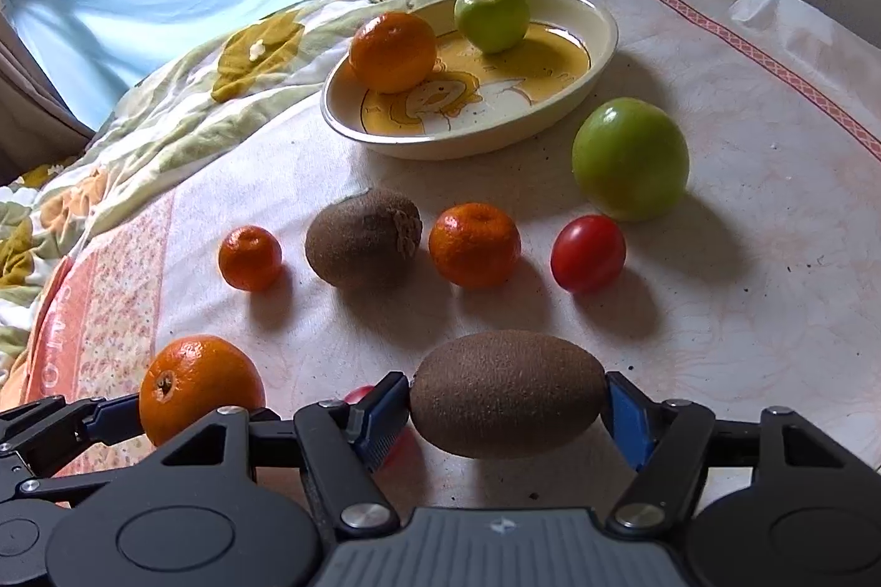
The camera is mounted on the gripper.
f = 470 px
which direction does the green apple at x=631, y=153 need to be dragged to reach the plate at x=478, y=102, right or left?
left
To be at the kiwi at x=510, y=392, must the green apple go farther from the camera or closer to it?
closer
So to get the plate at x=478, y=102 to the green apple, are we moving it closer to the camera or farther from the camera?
closer
